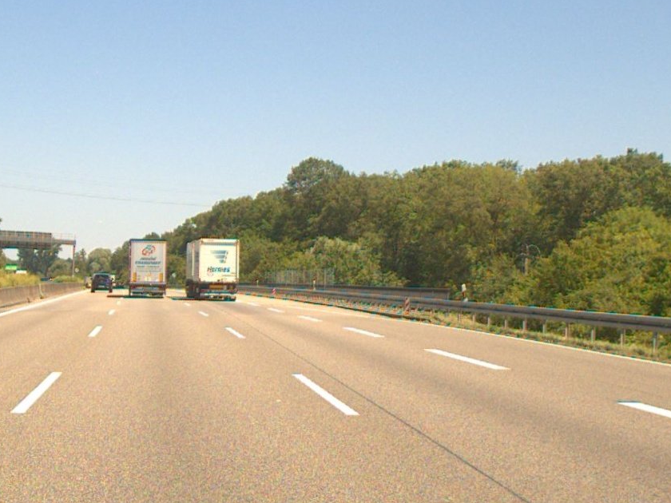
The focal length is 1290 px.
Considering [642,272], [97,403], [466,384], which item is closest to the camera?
[97,403]

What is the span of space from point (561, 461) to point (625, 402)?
6073mm

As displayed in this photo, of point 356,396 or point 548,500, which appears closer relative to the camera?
point 548,500

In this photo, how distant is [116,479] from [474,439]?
14.0 ft

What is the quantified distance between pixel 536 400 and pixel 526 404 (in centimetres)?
66

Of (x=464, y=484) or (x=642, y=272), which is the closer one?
(x=464, y=484)

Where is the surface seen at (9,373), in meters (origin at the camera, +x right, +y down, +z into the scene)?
(-5.02, 1.80, 19.52)

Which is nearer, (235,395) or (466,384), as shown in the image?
(235,395)

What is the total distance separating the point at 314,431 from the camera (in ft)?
42.4

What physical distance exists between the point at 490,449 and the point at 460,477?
5.97 ft

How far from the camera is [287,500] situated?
8.86 metres

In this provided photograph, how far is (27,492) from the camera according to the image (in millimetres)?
8984

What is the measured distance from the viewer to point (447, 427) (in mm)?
13494

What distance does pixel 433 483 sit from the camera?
9.83 meters

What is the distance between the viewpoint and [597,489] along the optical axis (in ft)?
32.2

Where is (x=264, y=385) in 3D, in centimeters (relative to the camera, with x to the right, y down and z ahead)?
(-100, 181, 1823)

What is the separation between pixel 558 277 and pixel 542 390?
2431 centimetres

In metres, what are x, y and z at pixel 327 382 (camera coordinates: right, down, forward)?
(-0.11, 1.82, 19.00)

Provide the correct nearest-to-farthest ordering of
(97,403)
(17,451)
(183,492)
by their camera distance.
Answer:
(183,492) < (17,451) < (97,403)

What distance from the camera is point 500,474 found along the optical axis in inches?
407

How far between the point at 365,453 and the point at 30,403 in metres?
5.31

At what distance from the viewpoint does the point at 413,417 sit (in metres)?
14.4

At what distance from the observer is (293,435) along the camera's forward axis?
1246 cm
